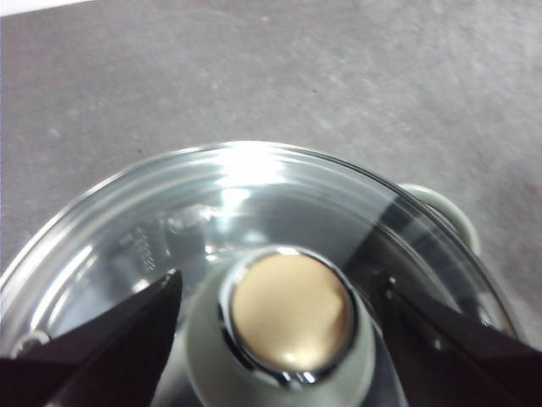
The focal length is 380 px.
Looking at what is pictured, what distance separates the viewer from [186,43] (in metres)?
0.51

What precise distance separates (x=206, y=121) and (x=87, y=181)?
0.14 m

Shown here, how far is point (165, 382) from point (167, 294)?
107mm

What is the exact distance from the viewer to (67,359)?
76 millimetres

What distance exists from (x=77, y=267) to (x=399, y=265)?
0.573ft

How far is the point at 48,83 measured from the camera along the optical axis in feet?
1.44

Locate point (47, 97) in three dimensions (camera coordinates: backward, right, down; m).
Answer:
(-0.426, -0.253, -0.117)

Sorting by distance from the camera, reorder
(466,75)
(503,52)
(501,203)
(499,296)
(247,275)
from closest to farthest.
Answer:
(247,275) < (499,296) < (501,203) < (466,75) < (503,52)

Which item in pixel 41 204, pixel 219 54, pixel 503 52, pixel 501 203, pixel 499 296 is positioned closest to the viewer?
pixel 499 296

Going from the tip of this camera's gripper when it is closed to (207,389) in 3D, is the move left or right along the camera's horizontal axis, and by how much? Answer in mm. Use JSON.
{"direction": "left", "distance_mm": 24}

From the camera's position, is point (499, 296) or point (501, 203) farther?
point (501, 203)

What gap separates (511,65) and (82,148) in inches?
22.90

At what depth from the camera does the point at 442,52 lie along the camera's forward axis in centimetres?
56.1

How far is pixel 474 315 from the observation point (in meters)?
0.20

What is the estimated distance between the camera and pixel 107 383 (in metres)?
0.09

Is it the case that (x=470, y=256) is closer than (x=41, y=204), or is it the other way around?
(x=470, y=256)

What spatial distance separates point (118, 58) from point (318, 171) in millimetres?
359

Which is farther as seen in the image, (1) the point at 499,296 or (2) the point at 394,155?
(2) the point at 394,155

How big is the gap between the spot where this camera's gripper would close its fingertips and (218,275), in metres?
0.03

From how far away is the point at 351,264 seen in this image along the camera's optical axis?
0.24 metres

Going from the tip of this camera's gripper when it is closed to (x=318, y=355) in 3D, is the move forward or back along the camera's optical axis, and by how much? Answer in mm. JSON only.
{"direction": "back", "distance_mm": 18}

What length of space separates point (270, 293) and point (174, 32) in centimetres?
48.8

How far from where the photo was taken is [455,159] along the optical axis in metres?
0.44

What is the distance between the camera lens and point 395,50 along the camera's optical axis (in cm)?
55.0

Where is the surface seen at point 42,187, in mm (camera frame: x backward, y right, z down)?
(-360, -218, -15)

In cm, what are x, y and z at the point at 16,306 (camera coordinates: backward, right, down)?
(-16.7, -11.3, 4.4)

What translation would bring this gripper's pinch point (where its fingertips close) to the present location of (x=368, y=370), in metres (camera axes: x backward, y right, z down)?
(-0.004, 0.032, 0.032)
